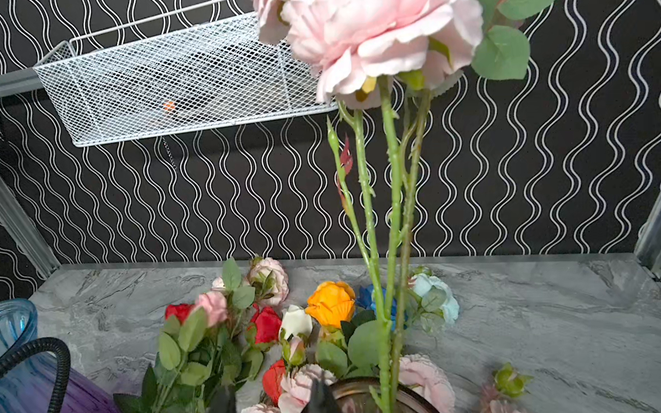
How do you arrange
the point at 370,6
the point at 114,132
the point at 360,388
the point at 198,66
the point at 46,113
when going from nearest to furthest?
the point at 370,6, the point at 360,388, the point at 198,66, the point at 114,132, the point at 46,113

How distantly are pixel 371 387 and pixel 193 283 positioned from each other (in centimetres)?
50.0

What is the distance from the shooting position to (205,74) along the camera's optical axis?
14.28 inches

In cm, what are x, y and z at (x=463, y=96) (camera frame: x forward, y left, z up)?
(50.9, -17.9, 14.5)

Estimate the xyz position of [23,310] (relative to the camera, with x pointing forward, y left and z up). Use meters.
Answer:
(0.293, 0.321, -0.102)

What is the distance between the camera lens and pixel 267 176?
59.0cm

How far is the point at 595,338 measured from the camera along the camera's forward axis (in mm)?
481

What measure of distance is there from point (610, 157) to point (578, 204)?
7.3cm

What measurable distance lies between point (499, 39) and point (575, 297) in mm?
436

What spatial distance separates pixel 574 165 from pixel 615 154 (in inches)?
1.80

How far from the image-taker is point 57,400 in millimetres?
247

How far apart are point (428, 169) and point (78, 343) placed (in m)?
0.67

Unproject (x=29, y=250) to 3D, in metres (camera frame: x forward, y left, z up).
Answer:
(0.674, 0.718, -0.100)

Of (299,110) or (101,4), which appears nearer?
(299,110)

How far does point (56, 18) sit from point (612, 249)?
3.138ft

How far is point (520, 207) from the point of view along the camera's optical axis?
591mm

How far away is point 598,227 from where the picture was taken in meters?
0.60

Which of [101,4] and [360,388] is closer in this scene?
[360,388]

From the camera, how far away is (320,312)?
427 mm

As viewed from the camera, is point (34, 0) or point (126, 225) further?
point (126, 225)

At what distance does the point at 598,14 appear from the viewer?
456mm

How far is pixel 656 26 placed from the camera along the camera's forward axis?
462 mm

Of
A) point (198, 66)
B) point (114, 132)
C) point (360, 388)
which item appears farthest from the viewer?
point (114, 132)
